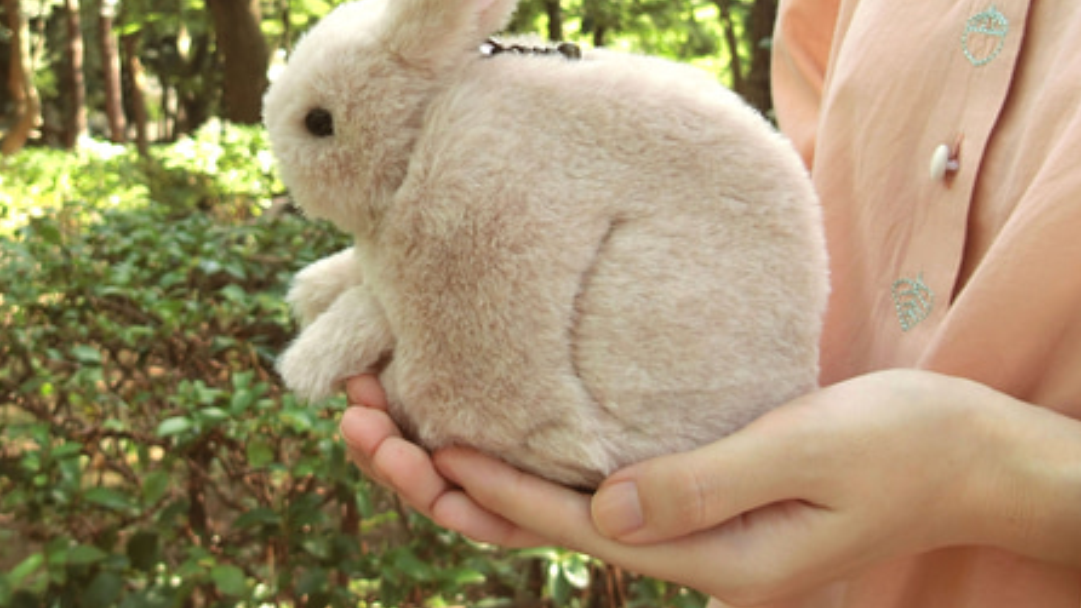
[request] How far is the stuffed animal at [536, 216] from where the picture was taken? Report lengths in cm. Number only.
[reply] 30.0
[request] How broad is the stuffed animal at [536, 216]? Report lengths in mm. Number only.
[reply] 150
